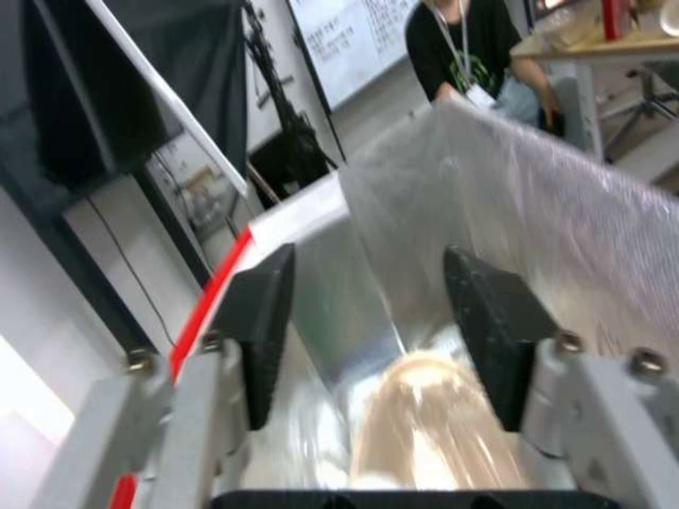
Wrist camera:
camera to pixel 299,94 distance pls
The distance between the lens and pixel 299,94 is 2.26 m.
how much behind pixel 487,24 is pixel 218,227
The extra depth of pixel 218,227 over pixel 487,24 is 0.28 m.
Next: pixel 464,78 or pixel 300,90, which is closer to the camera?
Pixel 464,78 and pixel 300,90 differ in depth, and the closer of them is pixel 464,78.
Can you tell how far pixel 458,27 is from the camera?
The distance between the lens and pixel 458,27 is 1.46 m.
